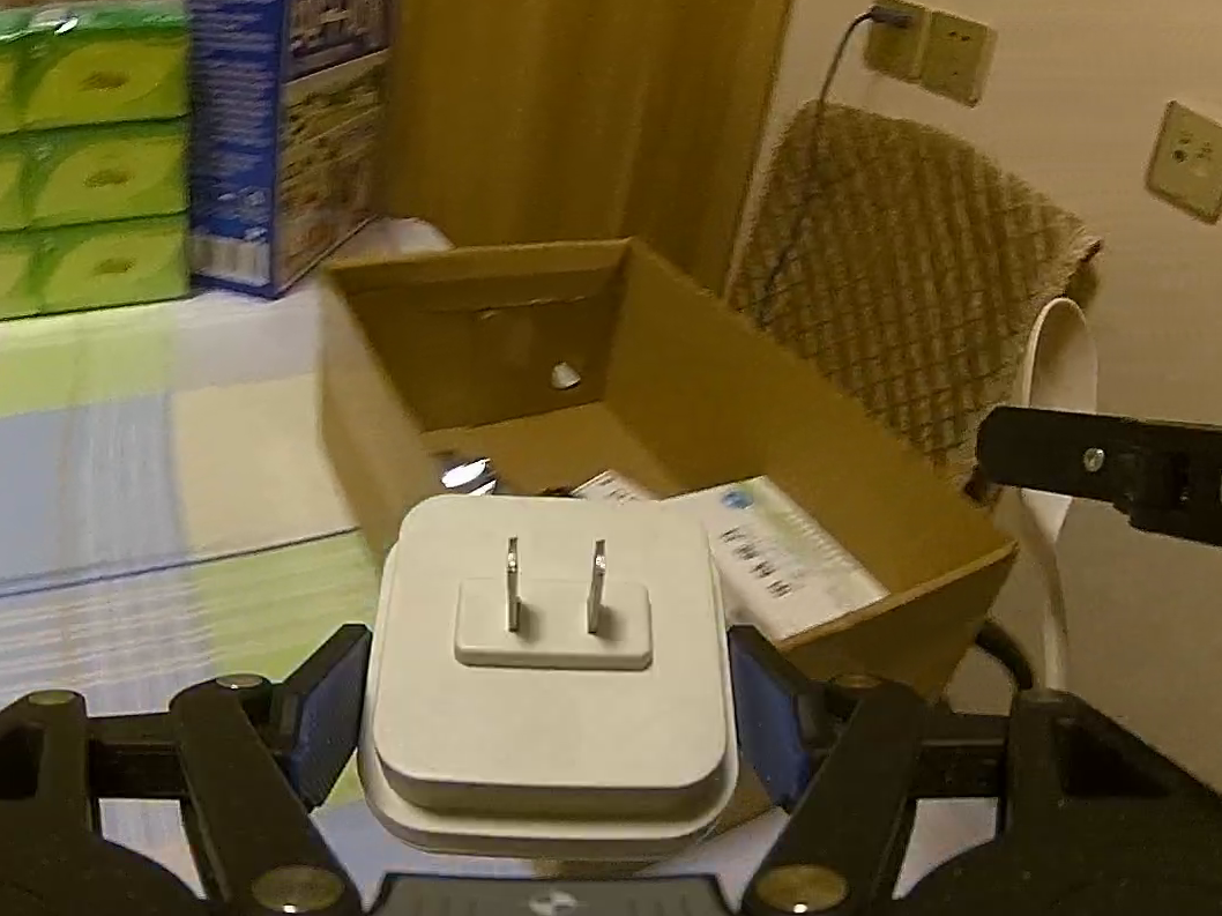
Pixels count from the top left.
If a claw at its widest opening fit the cardboard box at pixel (289, 45) with no room to spare, could it pick up the white plug adapter?
=> yes
If the camera pans steadily, which direction, left or right, keeps the cardboard box at pixel (289, 45) in view the longest?
=> left
The cardboard box at pixel (289, 45) lands on which side, left or right, if the image is flipped top-to-bottom?
=> left
If a slot were just wide enough for the cardboard box at pixel (289, 45) to pass through, could the white plug adapter pass through it too?
=> yes
